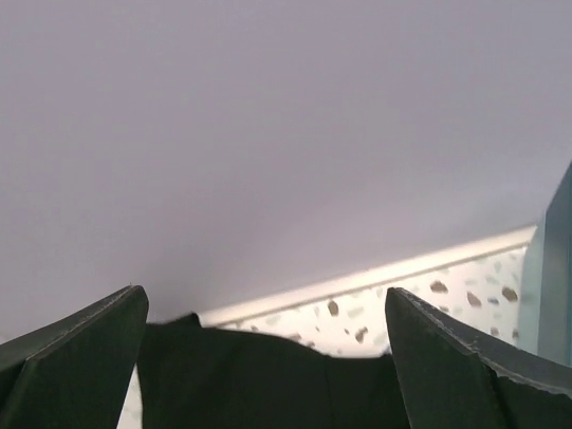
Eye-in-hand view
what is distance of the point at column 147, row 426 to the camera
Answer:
44.5 cm from the camera.
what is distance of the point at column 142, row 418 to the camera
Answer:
45.5 cm from the camera.
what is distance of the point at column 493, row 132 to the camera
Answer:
38.8 cm from the camera.
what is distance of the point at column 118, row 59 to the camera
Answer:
27.2 cm from the camera.
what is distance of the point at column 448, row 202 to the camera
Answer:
45.8 cm from the camera.
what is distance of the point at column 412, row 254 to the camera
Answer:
52.1 cm from the camera.
